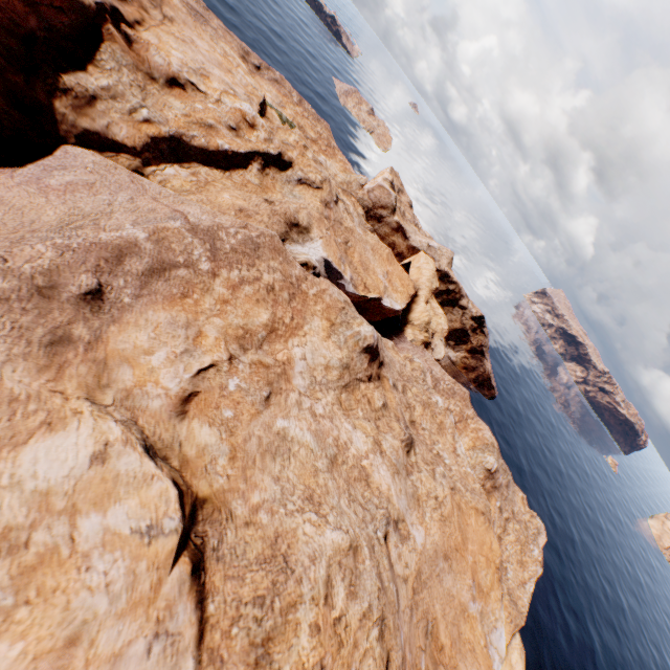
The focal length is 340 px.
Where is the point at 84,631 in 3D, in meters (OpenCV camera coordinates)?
(-7.36, 8.71, 9.84)

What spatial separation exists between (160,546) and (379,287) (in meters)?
35.1

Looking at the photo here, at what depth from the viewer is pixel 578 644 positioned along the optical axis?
5244 cm

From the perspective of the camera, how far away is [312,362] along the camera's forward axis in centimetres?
2428

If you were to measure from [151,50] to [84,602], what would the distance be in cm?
3750

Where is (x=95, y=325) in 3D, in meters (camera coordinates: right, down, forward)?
(-10.48, -0.44, 14.67)

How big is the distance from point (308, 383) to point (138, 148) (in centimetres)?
2094

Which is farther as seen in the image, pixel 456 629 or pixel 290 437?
pixel 456 629

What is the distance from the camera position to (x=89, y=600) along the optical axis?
10.2m

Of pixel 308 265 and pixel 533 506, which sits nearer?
pixel 308 265

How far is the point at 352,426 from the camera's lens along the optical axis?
23.8 metres

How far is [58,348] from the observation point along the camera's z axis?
1300cm

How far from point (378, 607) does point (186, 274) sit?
19.5m

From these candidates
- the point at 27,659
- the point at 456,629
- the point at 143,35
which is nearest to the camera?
the point at 27,659

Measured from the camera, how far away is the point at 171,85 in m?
29.2

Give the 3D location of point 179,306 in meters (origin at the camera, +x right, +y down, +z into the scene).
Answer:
(-8.30, -1.54, 17.88)

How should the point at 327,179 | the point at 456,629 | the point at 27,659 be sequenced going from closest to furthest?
the point at 27,659, the point at 456,629, the point at 327,179

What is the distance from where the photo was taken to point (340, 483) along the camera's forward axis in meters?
19.7

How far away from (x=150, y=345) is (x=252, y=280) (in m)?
8.44

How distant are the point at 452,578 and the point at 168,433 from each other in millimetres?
21118

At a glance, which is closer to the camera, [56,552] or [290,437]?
[56,552]

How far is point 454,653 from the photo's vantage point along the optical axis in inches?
795

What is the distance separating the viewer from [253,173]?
32.7m
